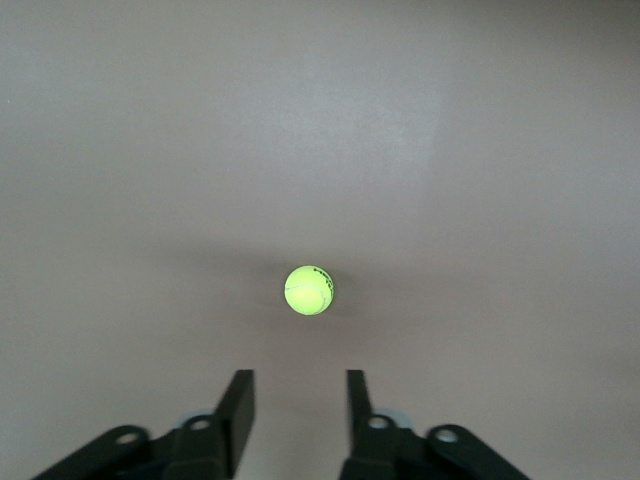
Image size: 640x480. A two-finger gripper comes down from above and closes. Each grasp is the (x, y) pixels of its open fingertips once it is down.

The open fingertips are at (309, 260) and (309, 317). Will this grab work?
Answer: Yes

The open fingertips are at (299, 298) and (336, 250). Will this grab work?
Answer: No

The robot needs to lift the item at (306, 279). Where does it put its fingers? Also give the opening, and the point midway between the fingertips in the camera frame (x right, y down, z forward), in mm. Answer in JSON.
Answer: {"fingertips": [[278, 284], [340, 293]], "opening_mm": 83, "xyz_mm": [-18, 58, 510]}

